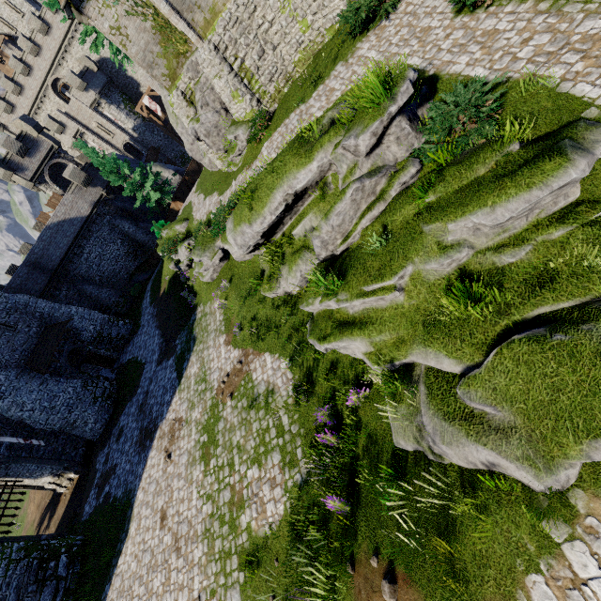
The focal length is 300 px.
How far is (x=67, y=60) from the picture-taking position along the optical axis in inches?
1641

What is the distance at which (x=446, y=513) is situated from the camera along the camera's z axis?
5109 millimetres

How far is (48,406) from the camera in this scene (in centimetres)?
2223

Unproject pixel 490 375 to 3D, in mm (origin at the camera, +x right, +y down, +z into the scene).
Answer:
(2932, 1151, 4633)

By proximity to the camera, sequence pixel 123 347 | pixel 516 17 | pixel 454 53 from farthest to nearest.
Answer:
pixel 123 347, pixel 454 53, pixel 516 17

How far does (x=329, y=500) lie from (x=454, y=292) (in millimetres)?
5711

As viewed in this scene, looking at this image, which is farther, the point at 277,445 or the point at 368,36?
the point at 368,36

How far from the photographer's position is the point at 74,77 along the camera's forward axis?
39.4 metres

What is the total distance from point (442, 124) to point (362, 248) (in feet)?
11.3

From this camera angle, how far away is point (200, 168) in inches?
1342

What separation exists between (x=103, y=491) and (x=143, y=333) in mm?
12514

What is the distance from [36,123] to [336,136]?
39747mm

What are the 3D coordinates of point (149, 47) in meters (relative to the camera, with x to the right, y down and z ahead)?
(-8.81, -14.79, 17.56)

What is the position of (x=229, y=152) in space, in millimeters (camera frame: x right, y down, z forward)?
(-4431, -9244, 18781)

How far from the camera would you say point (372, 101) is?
306 inches

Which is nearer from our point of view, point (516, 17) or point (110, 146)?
point (516, 17)

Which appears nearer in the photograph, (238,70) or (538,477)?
(538,477)

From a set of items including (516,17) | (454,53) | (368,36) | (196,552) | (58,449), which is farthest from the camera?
(58,449)

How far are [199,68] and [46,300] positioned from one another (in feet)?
81.3

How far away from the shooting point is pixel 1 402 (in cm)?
2108

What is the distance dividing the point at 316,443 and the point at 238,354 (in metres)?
6.46

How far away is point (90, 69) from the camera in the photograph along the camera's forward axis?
41.1 metres

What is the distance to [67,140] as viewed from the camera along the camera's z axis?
44.5 meters
